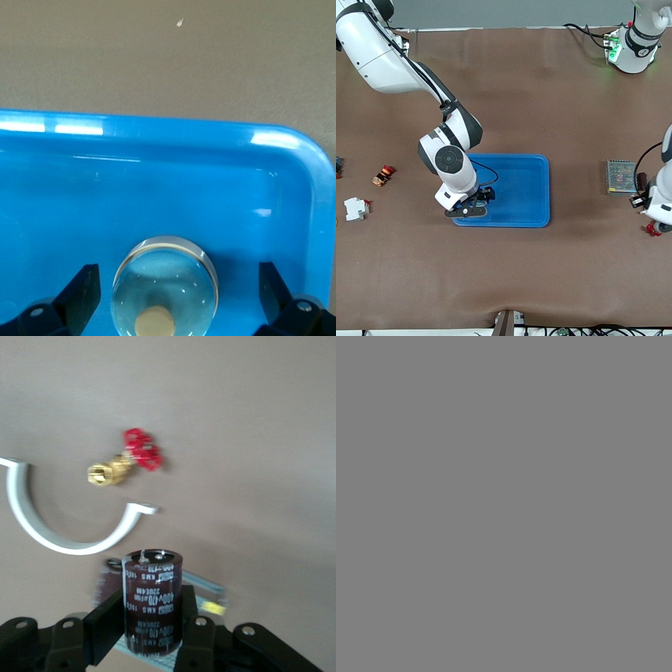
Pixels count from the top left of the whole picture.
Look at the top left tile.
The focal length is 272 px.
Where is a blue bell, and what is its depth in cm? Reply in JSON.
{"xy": [165, 287], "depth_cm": 14.0}
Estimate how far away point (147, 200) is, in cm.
17.1
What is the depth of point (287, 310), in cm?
10.2
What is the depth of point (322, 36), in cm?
16.2
